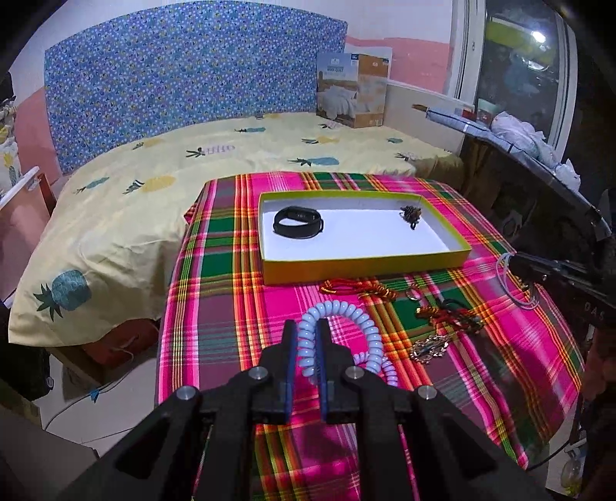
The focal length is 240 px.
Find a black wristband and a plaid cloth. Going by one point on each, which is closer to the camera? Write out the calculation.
Black wristband: pixel (302, 214), depth ≈ 32.7 cm
Plaid cloth: pixel (208, 322), depth ≈ 20.5 cm
Compare the depths: 20.5 < 32.7
Closer to the camera: plaid cloth
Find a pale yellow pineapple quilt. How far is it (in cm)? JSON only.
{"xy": [133, 187], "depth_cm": 56.1}
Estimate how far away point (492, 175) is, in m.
0.947
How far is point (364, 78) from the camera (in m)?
1.068
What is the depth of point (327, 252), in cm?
28.8
